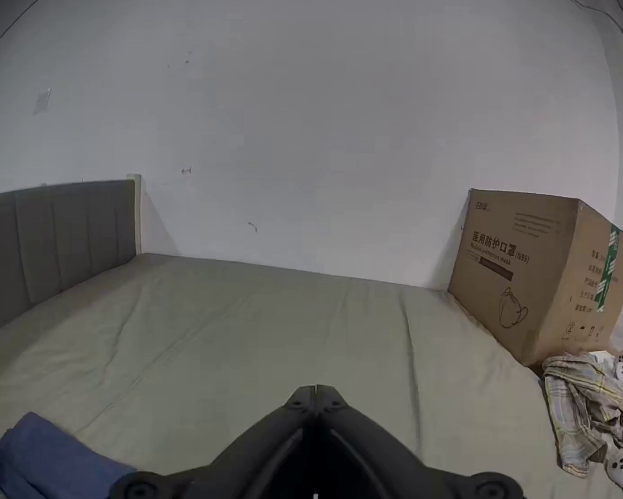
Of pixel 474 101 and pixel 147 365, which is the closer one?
pixel 147 365

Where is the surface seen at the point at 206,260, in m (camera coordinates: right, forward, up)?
(-0.455, 1.052, -0.042)

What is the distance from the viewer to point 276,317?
0.654 metres

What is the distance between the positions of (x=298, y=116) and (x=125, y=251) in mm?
944

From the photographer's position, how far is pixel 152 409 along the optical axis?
28.9cm

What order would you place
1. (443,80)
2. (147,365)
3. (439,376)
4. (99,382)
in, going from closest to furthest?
(99,382) < (147,365) < (439,376) < (443,80)

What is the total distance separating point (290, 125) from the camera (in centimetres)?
97.5

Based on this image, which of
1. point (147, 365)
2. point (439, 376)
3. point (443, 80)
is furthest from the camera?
point (443, 80)

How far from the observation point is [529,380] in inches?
17.23

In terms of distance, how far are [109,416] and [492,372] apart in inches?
31.66

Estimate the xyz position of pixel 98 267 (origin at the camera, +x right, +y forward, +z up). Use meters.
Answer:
(-0.835, 0.772, -0.040)

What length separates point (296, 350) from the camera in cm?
51.6

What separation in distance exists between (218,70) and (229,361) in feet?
3.772

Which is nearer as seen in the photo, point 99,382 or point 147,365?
point 99,382

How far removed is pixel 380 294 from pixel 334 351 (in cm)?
45.0

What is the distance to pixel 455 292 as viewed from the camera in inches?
40.16

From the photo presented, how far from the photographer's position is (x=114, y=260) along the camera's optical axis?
873 mm

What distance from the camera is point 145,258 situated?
0.998 m

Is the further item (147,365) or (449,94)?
(449,94)

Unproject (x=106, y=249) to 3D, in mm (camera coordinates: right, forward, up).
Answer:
(-828, 822, 30)

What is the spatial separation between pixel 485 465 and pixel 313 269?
3.066ft

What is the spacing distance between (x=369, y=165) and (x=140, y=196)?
105.0 centimetres

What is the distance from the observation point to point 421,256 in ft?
3.524
